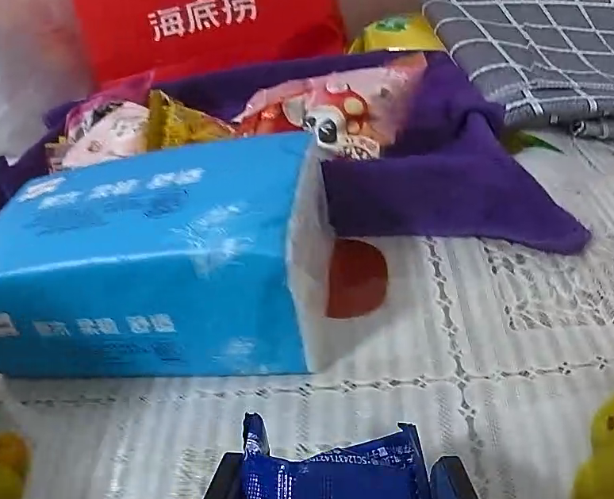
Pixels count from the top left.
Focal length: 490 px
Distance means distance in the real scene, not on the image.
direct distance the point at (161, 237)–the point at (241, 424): 7 cm.
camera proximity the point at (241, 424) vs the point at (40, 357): The point at (241, 424).
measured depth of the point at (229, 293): 15 cm.
